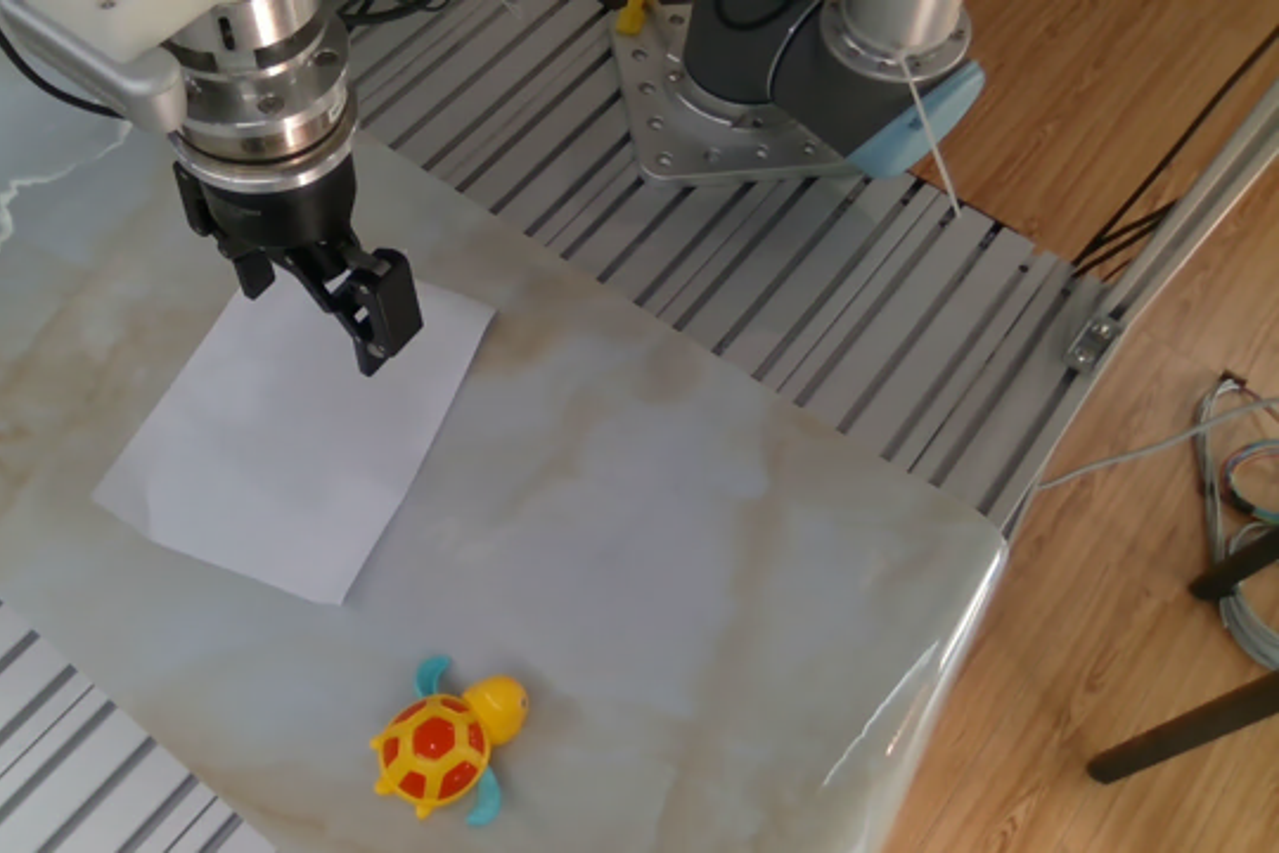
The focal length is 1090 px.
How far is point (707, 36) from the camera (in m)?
0.959
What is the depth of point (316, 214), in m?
0.525
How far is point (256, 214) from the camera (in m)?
0.514
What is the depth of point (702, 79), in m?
0.996
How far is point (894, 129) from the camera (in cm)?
85.8
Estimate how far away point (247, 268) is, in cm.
64.0
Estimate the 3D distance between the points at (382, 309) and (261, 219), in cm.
7.6
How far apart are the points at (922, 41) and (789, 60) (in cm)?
12.5
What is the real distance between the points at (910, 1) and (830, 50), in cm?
8.7
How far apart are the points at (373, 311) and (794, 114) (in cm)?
52.8
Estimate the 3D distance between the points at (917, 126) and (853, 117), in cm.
5.1
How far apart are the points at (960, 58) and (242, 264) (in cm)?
56.5
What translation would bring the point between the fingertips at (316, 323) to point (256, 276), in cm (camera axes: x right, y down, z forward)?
-3.5, -2.8, 0.0
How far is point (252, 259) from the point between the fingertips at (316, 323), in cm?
5.2
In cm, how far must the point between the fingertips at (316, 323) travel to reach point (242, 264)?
5.4
